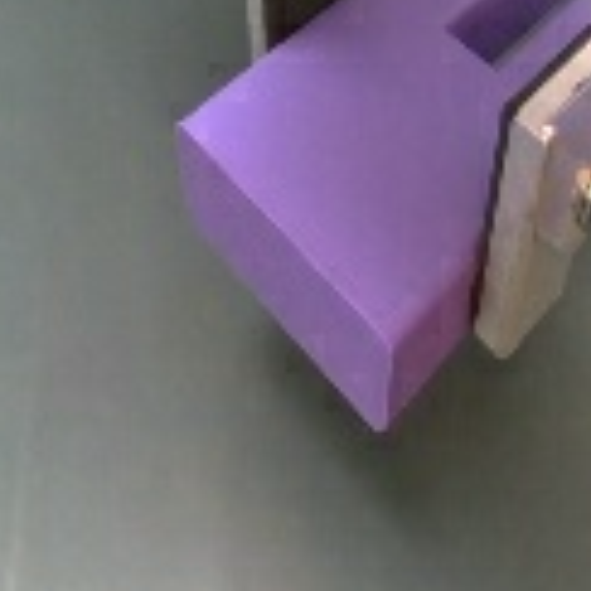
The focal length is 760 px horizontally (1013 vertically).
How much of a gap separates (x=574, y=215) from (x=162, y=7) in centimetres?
16.4

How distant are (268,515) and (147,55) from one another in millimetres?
119

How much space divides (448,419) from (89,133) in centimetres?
11.7

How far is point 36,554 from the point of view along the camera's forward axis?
0.529 feet

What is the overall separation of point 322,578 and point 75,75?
0.448 ft

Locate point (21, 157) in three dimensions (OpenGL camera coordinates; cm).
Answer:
(-7.4, 2.8, -21.4)

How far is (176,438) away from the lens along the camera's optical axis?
6.81 inches

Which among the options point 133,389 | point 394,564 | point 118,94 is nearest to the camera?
point 394,564

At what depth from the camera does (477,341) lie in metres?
0.183

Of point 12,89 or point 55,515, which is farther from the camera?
point 12,89

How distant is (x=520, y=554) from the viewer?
158 millimetres

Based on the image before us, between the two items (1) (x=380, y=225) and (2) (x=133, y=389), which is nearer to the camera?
(1) (x=380, y=225)

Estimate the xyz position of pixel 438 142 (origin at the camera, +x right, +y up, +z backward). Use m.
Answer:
(0.027, 0.022, -0.144)

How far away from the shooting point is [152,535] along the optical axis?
16.2cm

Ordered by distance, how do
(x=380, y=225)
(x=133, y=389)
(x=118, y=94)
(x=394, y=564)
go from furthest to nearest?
(x=118, y=94), (x=133, y=389), (x=394, y=564), (x=380, y=225)

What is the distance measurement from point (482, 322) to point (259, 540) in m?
0.060

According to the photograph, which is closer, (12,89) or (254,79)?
(254,79)

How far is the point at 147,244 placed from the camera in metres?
0.199

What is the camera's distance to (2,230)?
202 mm

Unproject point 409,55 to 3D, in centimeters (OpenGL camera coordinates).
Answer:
(2.4, 3.7, -15.7)

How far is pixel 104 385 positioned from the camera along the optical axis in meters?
0.180

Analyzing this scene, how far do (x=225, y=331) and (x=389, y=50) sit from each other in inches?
2.53

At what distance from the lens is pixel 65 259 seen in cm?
19.7
